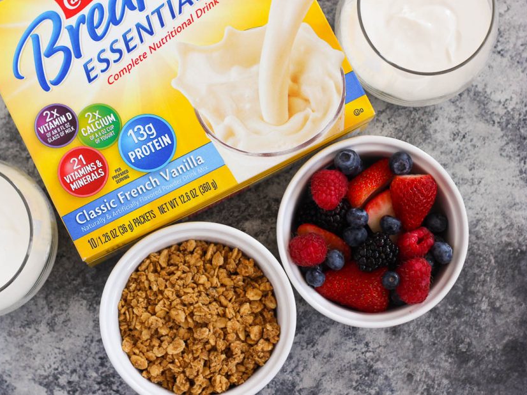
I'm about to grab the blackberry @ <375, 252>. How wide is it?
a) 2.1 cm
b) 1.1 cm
a) 2.1 cm

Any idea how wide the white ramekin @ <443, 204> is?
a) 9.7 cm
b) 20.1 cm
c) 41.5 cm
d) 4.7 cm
a) 9.7 cm

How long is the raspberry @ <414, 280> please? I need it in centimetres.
2.3 cm

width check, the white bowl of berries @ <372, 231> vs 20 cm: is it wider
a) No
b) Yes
a) No

